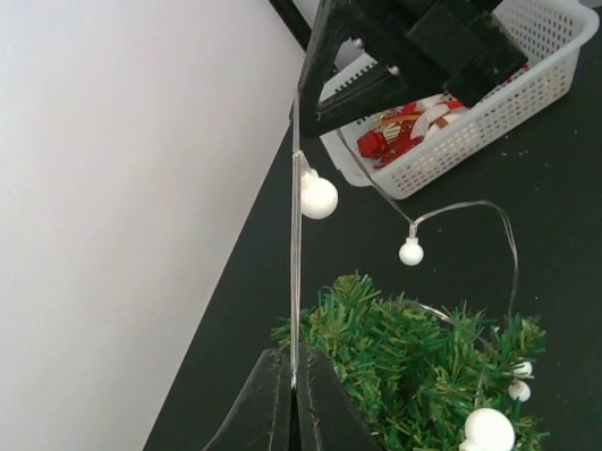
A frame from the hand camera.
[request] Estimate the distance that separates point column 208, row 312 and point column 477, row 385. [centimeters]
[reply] In the real scene, point column 208, row 312 and point column 477, row 385 are separated by 56.1 cm, point to point.
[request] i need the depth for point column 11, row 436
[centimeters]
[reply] Point column 11, row 436 has a depth from the camera of 54.6 cm.
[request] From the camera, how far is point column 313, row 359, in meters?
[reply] The range from the camera to point column 313, row 359 is 0.084 m.
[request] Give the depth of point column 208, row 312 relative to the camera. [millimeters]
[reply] Point column 208, row 312 has a depth from the camera of 764 mm.
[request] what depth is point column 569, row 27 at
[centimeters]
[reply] Along the camera's viewing axis, point column 569, row 27 is 54.9 cm out.
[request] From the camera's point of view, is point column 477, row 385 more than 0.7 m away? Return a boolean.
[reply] False
